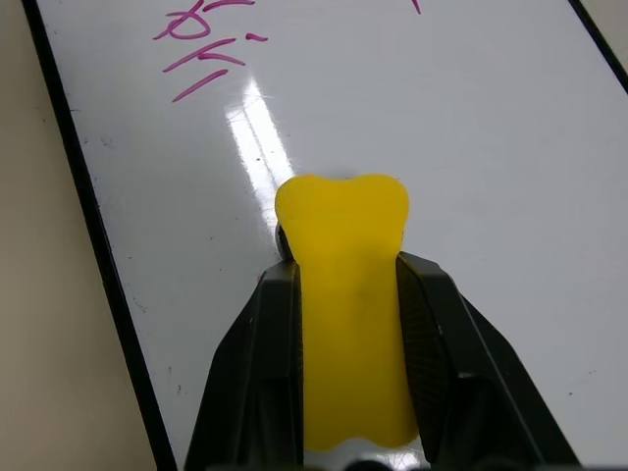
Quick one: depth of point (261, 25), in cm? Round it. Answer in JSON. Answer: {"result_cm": 13}
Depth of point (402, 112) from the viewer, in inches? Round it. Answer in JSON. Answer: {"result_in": 5}
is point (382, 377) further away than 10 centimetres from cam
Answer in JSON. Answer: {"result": false}
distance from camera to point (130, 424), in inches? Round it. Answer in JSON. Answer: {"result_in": 4}
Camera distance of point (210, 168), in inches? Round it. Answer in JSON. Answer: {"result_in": 5}
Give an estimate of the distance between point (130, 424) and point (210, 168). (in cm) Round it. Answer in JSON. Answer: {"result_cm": 8}
